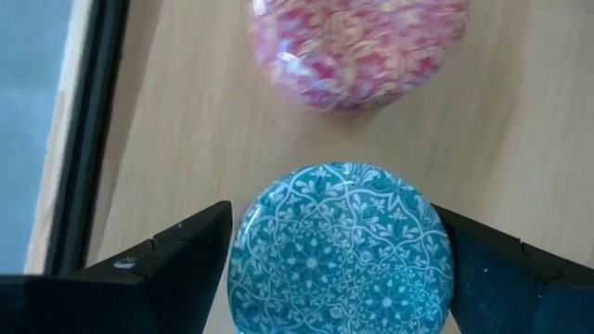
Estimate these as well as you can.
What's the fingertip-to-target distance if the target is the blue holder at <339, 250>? Approx. 3.1 cm.
